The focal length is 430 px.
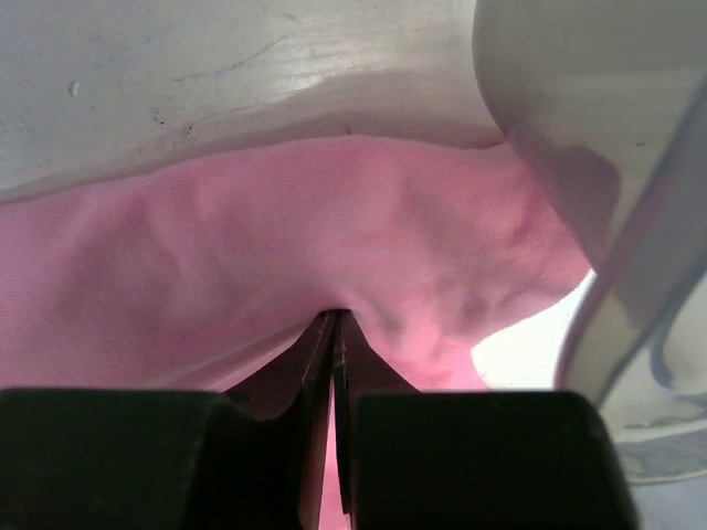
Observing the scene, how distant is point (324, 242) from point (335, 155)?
0.028 m

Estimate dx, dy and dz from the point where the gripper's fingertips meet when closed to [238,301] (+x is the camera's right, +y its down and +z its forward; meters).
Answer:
(-0.031, -0.007, -0.011)

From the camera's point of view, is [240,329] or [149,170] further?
[240,329]

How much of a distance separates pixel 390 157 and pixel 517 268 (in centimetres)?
6.3

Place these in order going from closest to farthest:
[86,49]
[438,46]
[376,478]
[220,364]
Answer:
[376,478], [86,49], [438,46], [220,364]

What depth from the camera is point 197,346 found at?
0.144 metres

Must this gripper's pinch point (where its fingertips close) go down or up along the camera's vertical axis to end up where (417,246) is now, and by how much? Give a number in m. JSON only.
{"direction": "up", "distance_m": 0.025}

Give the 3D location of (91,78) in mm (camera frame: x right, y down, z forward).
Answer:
(-52, -38, 84)

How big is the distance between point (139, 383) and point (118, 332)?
2.1 cm

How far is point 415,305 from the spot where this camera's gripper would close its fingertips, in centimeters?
3.0

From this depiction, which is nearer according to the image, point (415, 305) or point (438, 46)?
point (438, 46)

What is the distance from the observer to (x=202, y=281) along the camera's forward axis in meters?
0.131

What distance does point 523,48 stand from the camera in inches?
4.32

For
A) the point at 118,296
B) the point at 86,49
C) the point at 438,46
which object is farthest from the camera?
the point at 118,296

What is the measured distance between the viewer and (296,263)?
13.6cm

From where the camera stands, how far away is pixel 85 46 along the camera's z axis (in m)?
0.080

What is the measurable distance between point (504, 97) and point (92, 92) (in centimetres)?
10.1

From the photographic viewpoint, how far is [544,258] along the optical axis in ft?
0.492

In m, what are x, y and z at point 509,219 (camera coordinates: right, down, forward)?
(0.052, -0.017, 0.143)

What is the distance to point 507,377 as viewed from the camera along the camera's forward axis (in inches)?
8.83

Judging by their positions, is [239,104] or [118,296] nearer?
[239,104]

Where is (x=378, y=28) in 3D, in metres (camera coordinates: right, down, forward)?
(0.005, -0.053, 0.094)

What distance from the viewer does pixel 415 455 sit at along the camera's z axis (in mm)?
32

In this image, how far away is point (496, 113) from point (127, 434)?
12.3 centimetres

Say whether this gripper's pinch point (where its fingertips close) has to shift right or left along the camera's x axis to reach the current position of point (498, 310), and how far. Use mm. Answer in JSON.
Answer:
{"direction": "right", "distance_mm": 61}

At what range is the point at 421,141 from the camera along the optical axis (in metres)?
0.122

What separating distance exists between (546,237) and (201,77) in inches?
4.59
